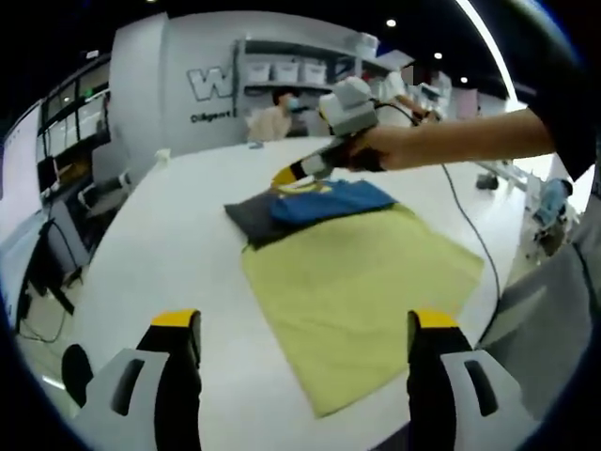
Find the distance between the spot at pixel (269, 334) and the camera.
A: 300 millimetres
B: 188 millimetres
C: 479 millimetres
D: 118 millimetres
B
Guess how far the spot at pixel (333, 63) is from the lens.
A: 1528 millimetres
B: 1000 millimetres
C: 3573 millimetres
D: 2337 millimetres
D
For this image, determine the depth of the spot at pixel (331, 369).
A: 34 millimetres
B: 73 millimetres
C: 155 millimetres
C
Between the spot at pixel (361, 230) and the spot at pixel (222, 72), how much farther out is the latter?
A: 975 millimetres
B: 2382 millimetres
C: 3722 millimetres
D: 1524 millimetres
D
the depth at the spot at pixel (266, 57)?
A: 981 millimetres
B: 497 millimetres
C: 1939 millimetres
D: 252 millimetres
C
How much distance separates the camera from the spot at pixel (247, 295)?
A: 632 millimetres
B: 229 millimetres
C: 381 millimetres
B
